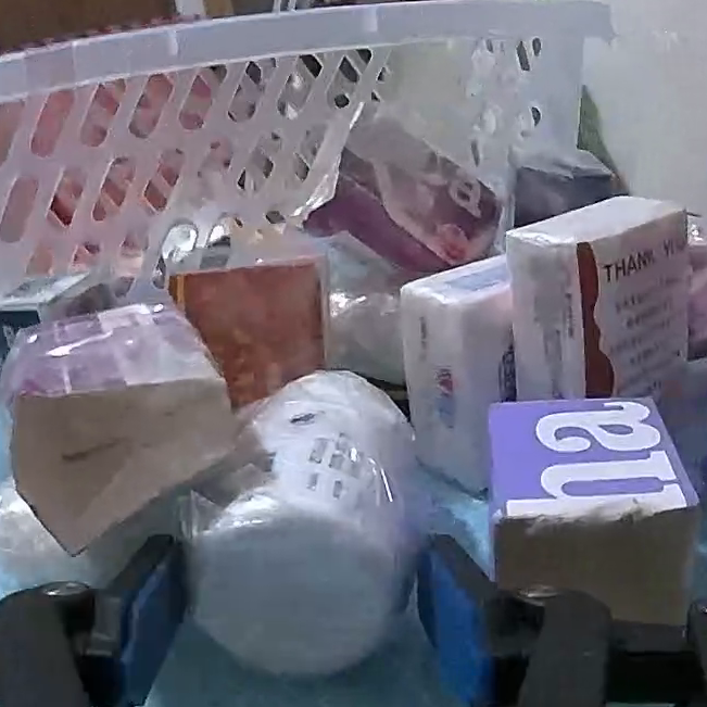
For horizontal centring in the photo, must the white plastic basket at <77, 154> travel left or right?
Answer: Right.
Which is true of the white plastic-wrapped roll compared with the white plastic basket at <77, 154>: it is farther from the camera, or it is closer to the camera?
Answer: Closer.
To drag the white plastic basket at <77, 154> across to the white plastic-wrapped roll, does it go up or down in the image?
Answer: Down.
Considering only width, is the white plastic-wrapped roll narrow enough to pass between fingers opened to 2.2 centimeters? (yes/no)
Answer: No.
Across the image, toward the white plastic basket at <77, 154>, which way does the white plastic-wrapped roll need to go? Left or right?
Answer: Left.
